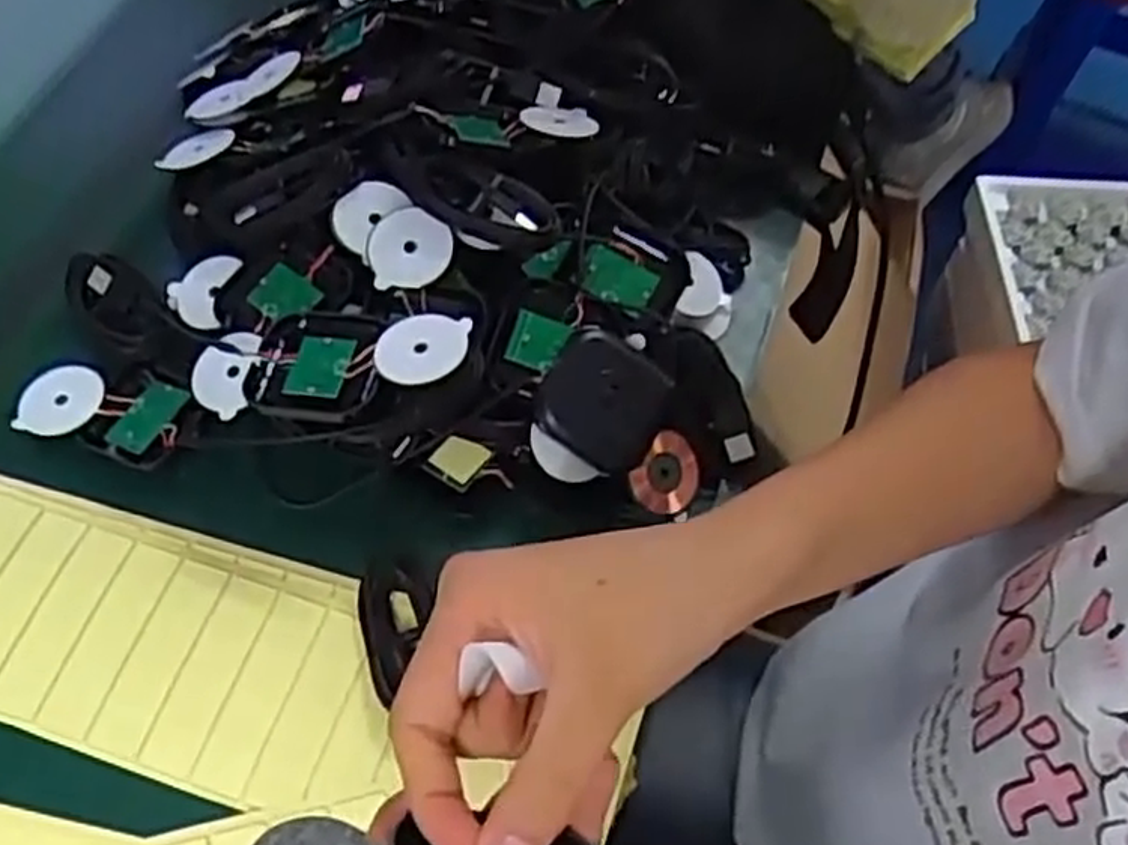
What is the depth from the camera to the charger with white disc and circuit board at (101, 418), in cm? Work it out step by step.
Edges: (20, 393), (179, 434)
Actual span across the view: about 8.0 cm
Span in the image = sqrt((179 - 20)^2 + (434 - 393)^2) = 164 px
Focal length: about 1030 px
Depth = focal length * actual span / span in the image = 1030 * 8.0 / 164 = 50.2 cm
